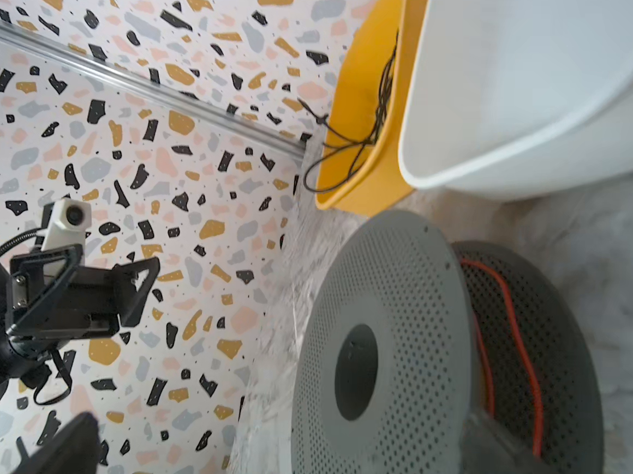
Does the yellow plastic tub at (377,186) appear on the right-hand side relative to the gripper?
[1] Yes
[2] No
[1] Yes
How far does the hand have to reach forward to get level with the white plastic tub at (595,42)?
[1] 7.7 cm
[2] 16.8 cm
[2] 16.8 cm
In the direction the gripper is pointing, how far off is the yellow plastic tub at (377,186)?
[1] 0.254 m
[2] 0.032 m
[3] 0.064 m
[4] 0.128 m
[1] 0.254 m
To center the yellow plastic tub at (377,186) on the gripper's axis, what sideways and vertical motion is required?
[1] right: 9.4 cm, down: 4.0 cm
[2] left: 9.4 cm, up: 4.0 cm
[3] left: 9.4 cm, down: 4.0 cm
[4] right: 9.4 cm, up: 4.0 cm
[1] right: 9.4 cm, down: 4.0 cm
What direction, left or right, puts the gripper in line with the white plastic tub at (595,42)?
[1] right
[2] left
[1] right
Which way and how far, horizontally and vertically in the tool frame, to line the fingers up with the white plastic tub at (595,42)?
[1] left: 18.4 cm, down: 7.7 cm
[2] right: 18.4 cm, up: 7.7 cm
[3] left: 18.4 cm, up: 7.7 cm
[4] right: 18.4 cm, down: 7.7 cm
[2] right: 18.4 cm, up: 7.7 cm
